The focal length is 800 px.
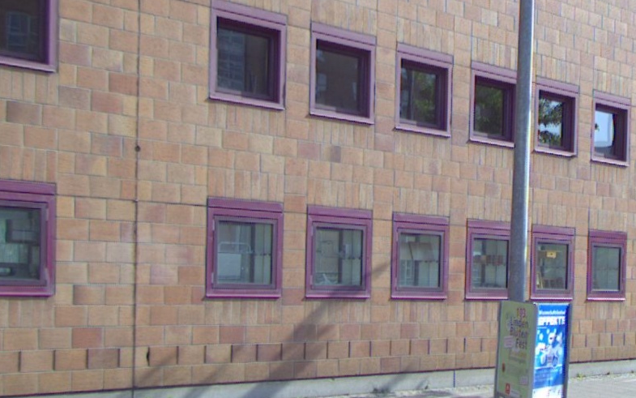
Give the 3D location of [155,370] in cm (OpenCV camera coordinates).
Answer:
(-162, 166, 818)

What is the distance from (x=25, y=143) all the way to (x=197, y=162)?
5.43 feet

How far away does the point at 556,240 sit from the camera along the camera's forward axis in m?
11.7

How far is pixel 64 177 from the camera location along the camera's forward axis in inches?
311

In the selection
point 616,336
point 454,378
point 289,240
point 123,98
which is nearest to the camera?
point 123,98

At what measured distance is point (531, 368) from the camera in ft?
22.3

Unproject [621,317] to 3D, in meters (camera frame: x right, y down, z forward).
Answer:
(4.66, 1.73, 11.90)

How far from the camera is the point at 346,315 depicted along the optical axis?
30.8 feet

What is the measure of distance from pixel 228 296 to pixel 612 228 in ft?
20.8

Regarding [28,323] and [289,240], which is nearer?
[28,323]

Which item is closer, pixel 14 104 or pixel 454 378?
pixel 14 104

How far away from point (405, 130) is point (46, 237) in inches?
171

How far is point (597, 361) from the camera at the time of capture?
38.0 ft

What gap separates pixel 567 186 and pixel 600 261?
5.60ft

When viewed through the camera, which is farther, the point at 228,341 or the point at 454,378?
the point at 454,378

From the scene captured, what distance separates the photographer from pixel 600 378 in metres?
10.7

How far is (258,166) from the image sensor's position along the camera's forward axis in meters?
8.93

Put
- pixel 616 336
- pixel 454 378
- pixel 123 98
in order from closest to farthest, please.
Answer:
pixel 123 98
pixel 454 378
pixel 616 336

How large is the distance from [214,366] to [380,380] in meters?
2.17

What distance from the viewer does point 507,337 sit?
731 centimetres

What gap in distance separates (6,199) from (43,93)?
1.00 meters

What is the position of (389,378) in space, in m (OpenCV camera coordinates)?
(0.87, 2.09, 9.62)

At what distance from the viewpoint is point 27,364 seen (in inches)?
299
